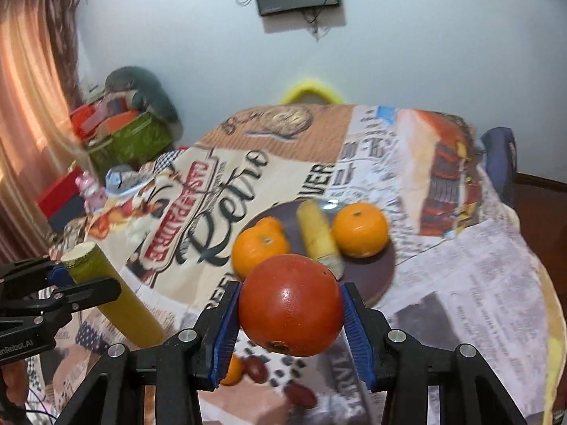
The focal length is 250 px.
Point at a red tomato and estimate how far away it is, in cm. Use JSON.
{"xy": [291, 311], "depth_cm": 9.0}
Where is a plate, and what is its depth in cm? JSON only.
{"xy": [381, 279], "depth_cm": 24.6}
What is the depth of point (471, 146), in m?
0.418
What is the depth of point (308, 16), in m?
0.865
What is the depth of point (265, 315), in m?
0.092
